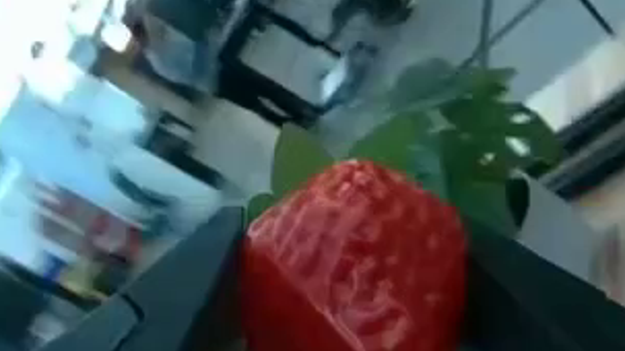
sensor-to-pixel (x=458, y=42) distance ... 3.43 m
depth of the strawberry at (x=359, y=283) ... 0.09 m
pixel (x=483, y=124) depth from viewpoint ... 0.46 m
